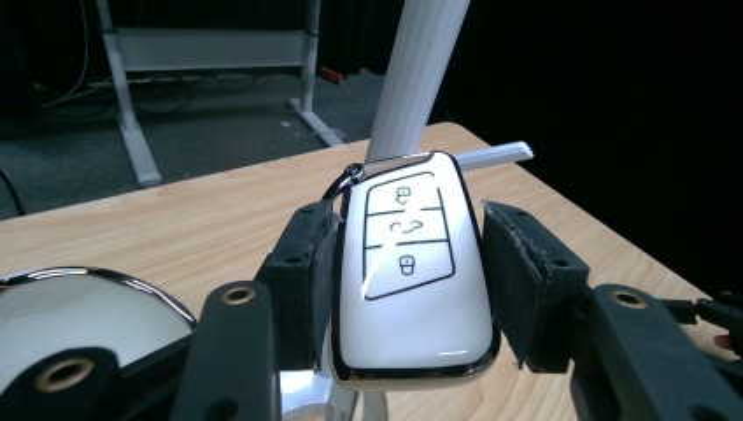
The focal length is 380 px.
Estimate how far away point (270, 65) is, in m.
1.619
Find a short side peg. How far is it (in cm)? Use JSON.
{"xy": [500, 153], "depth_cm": 14.7}
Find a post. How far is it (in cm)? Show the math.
Position in the image: (421, 71)
Edge pixels: (388, 70), (439, 88)
Size in the image = sqrt((439 - 388)**2 + (88 - 70)**2) = 54 px
Actual size ~ 1.9 cm
Distance = focal length * actual size / size in the image = 380 * 1.9 / 54 = 13.4 cm
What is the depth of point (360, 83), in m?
2.307
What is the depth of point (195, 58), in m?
1.427
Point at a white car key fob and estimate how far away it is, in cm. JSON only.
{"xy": [407, 290], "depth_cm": 9.0}
